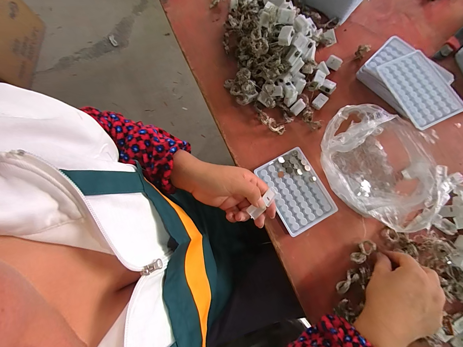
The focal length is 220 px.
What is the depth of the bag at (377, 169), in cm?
36.6
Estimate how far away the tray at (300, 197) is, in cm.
37.8
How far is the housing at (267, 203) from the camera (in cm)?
32.7
